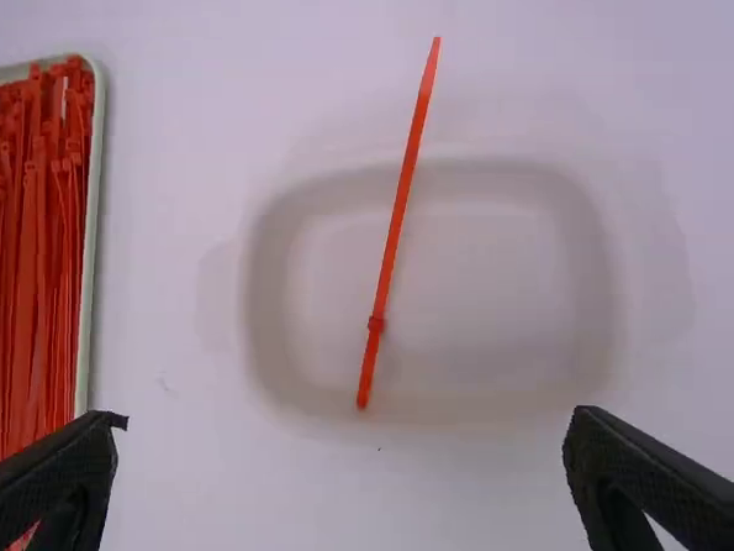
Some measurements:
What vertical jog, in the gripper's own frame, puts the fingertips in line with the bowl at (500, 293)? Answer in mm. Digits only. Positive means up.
-58

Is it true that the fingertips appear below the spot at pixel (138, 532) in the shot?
no

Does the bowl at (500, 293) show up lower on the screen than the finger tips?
no

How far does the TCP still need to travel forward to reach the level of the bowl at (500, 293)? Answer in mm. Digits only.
159

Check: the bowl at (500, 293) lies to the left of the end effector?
no

